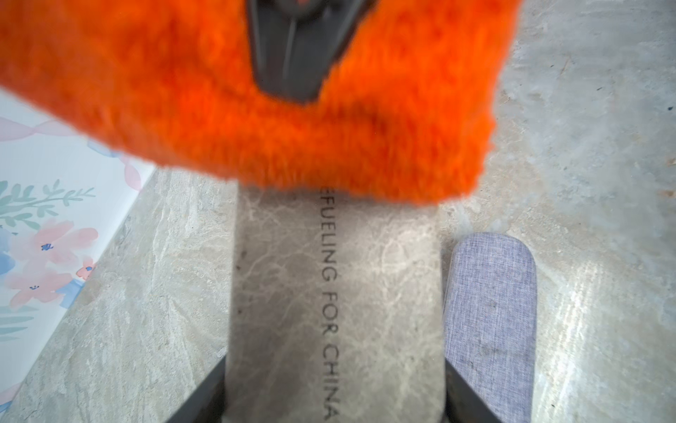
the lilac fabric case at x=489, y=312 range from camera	17.8 cm
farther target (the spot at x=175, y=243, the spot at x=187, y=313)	the spot at x=175, y=243
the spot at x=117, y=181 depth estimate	45.5 cm
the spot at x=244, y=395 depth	6.6 cm
